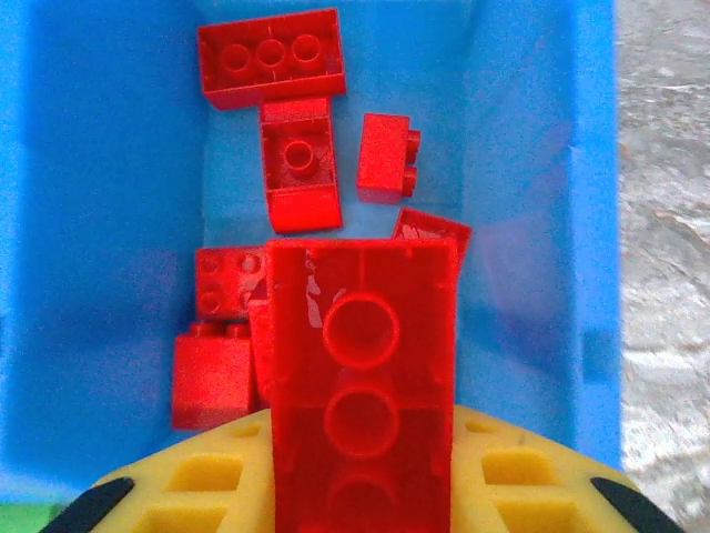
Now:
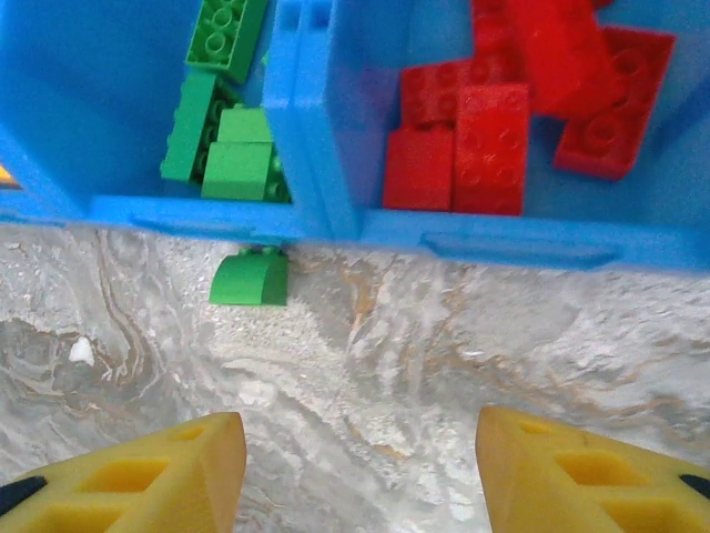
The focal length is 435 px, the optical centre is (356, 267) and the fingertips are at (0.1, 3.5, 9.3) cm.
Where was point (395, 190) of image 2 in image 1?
[185, 408]
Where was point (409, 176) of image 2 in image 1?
[201, 392]
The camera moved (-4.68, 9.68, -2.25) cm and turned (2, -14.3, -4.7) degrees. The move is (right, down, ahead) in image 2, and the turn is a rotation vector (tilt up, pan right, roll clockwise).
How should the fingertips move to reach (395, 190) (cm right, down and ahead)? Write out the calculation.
Same point in image 1: (185, 408)
Lens distortion: small
Corrected for the turn = (185, 408) rotated by (-2, 14.3, 4.7) degrees = (289, 406)
Disparity in y = 406 − 190 = 216 px
Pixels from centre = 406 − 267 = 139 px
Depth = (focal length × move down − pixels from centre × move ahead) / disparity = (435 × 9.68 − 139 × (-2.25)) / 216 = (4210.8 − (-312.75)) / 216 = 4523.55 / 216 = 20.9 cm
Right of the camera = (x − centre x) × depth / focal length = (395 − 356) × 20.9 / 435 = 1.9 cm
Down from the camera = (y − centre y) × depth / focal length = (190 − 267) × 20.9 / 435 = -3.7 cm
Offset = (right, down, depth) − fingertips = (1.9, -3.7, 20.9) − (0.1, 3.5, 9.3) = (1.8, -7.2, 11.6) cm
Between the fingers? no
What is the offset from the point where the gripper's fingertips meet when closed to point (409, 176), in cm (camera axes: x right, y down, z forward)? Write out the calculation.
Same point in image 1: (201, 392)
Lens distortion: small
Corrected for the turn = (201, 392) rotated by (-2, 14.3, 4.7) degrees = (305, 393)
Disparity in y = 393 − 176 = 217 px
Pixels from centre = 393 − 267 = 126 px
Depth = (focal length × move down − pixels from centre × move ahead) / disparity = (435 × 9.68 − 126 × (-2.25)) / 217 = (4210.8 − (-283.5)) / 217 = 4494.3 / 217 = 20.7 cm
Right of the camera = (x − centre x) × depth / focal length = (409 − 356) × 20.7 / 435 = 2.5 cm
Down from the camera = (y − centre y) × depth / focal length = (176 − 267) × 20.7 / 435 = -4.3 cm
Offset = (right, down, depth) − fingertips = (2.5, -4.3, 20.7) − (0.1, 3.5, 9.3) = (2.4, -7.8, 11.4) cm
Between the fingers? no
